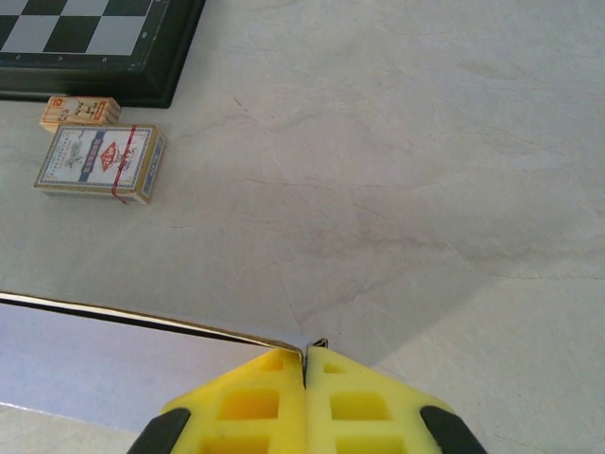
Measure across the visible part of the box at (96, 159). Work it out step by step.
True size ≈ 9.0 cm
Endpoints: (47, 154), (157, 166)
Apparent size = √((157 - 47)² + (166 - 154)²) = 111 px
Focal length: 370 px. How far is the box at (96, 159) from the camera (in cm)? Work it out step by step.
Depth = focal length × true size / apparent size = 370 × 9.0 / 111 = 30.0 cm
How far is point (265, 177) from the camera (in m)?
0.277
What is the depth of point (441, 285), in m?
0.232
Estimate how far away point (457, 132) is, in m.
0.269
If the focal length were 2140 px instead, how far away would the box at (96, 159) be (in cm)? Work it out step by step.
Depth = focal length × true size / apparent size = 2140 × 9.0 / 111 = 173.5 cm
